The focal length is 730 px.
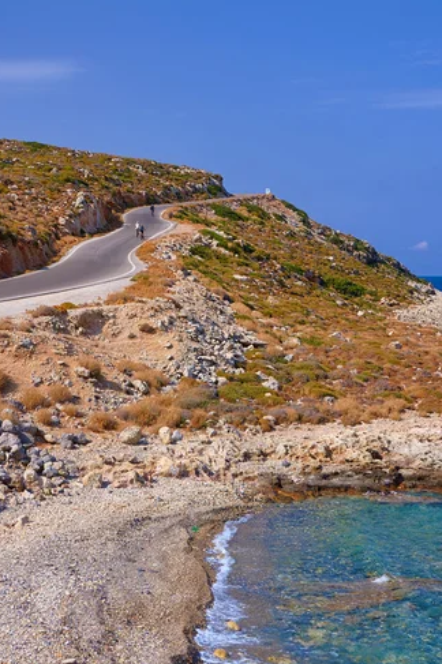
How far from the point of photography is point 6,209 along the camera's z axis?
50.3m

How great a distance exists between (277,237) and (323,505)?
5598 cm

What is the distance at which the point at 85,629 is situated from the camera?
404 inches

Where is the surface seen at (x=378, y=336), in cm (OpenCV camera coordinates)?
(855, 22, 3970)

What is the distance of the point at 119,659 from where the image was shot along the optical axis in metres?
9.69

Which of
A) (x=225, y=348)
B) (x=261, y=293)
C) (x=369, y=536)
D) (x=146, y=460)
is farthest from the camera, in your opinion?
(x=261, y=293)

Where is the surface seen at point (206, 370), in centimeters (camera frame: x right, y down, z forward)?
(-53, 142, 2747)

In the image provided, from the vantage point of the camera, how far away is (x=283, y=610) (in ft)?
38.9

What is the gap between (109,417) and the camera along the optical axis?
22.0 m

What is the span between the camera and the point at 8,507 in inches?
598

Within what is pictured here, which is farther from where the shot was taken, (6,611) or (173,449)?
(173,449)

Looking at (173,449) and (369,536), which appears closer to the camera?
(369,536)

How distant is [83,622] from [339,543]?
6.29 m

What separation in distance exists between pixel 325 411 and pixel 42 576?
576 inches

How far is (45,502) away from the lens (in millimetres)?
15703

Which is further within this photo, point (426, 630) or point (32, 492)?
point (32, 492)

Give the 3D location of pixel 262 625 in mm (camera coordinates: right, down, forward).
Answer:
(642, 4512, 11386)

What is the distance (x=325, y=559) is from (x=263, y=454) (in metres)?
6.74

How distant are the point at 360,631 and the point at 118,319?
66.6 ft

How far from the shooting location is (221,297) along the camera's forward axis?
3873 centimetres

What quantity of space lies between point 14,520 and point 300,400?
13810 millimetres

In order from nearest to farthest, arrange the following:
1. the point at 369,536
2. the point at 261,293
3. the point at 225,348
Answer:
1. the point at 369,536
2. the point at 225,348
3. the point at 261,293

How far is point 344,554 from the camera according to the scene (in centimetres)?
1443
